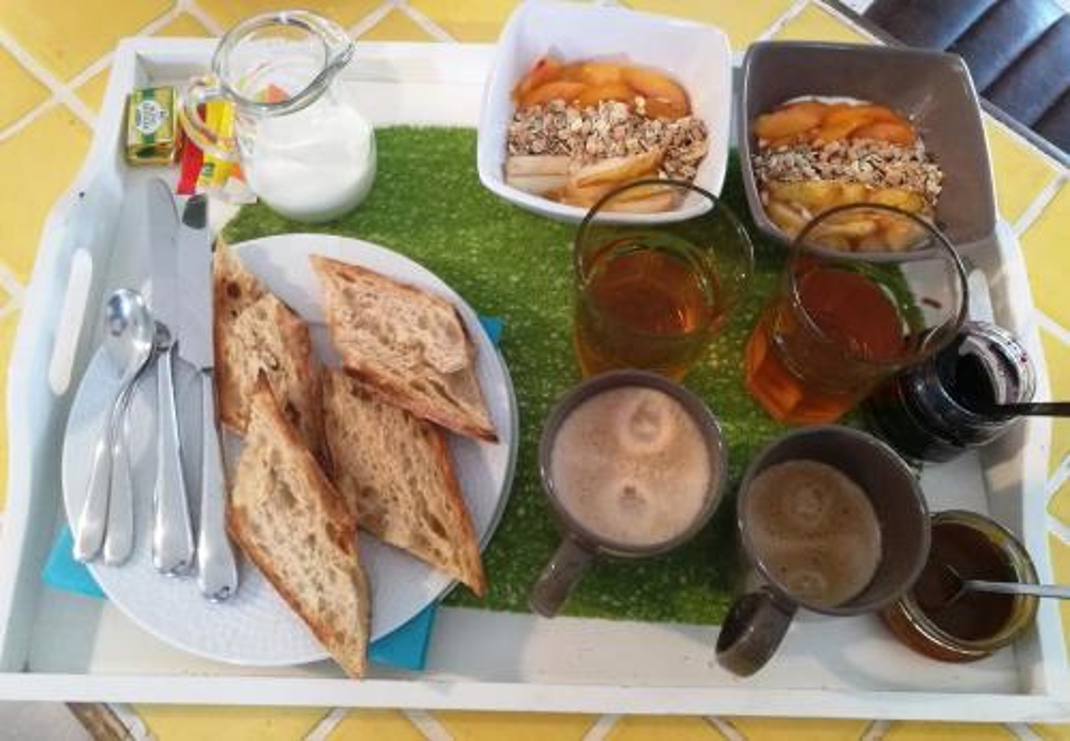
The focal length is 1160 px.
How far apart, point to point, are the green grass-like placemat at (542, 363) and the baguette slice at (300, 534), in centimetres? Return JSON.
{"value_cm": 18}
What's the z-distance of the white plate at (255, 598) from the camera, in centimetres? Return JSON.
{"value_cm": 59}
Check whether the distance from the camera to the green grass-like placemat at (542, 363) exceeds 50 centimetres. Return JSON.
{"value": true}
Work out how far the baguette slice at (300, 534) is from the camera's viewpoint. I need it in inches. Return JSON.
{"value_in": 23}
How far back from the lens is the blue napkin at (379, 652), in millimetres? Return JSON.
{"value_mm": 597}
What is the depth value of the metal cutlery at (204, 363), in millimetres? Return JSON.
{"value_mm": 635}
